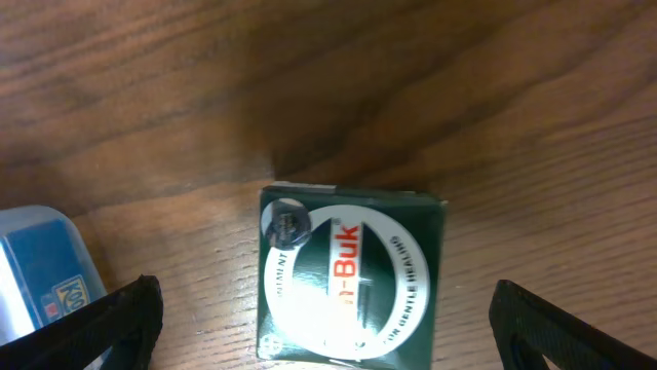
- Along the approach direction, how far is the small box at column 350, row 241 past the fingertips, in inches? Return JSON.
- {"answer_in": 0.8}
